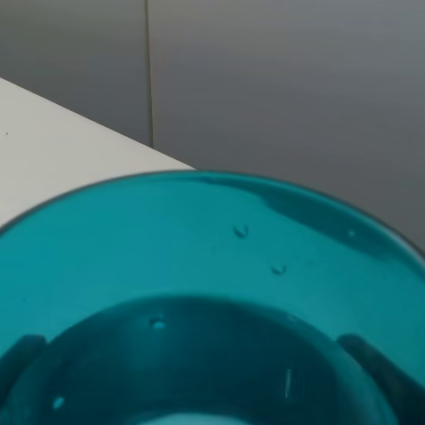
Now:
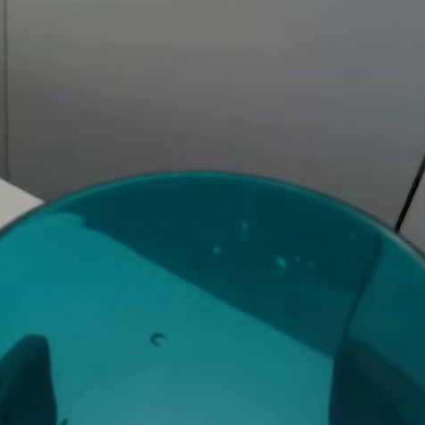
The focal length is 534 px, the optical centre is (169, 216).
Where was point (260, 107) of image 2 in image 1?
out of view
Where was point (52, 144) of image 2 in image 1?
[196, 109]
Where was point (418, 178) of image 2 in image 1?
out of view
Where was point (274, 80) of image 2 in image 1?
out of view
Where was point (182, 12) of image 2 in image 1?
out of view
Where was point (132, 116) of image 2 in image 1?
[301, 61]
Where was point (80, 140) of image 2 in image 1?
[231, 101]
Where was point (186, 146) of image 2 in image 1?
[379, 94]
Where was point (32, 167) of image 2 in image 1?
[173, 139]
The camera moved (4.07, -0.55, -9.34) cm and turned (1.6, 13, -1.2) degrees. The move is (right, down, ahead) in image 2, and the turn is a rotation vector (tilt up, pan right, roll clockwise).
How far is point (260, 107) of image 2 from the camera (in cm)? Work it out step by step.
In image 1: out of view, so can't triangulate
Depth ~ 42.3 cm
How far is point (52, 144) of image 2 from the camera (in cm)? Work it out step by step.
In image 1: (196, 109)
Lens distortion: small
Without the rotation = (196, 109) rotated by (-1.6, -13, 1.2) degrees = (76, 122)
Shift in x = 76 - 52 = 24 px
Pixels from centre = 76 - 169 = -93 px
Depth = (focal length * move right - pixels from centre * move ahead) / shift = (534 * 4.07 - (-93) * (-9.34)) / 24 = (2173.38 - 868.62) / 24 = 1304.76 / 24 = 54.4 cm
